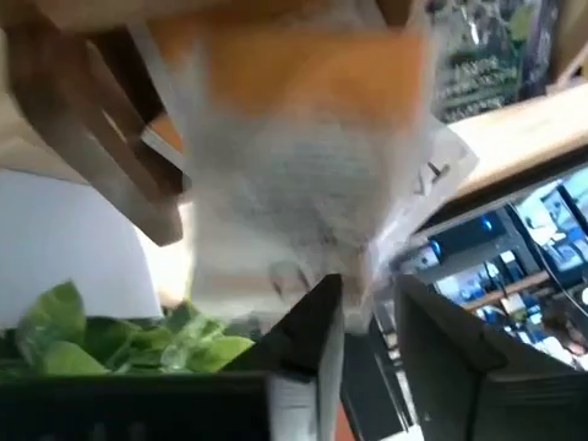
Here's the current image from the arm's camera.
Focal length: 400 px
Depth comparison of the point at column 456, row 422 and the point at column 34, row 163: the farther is the point at column 34, row 163.
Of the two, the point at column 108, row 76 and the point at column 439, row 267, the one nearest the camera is the point at column 108, row 76.
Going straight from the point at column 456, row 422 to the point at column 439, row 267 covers 292 centimeters.
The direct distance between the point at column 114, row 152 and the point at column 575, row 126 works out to 37 centimeters.
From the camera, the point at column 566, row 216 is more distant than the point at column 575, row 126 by 271 centimeters.
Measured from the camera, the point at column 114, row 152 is 9 centimeters away.
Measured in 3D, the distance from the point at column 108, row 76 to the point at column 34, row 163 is 10 centimeters.
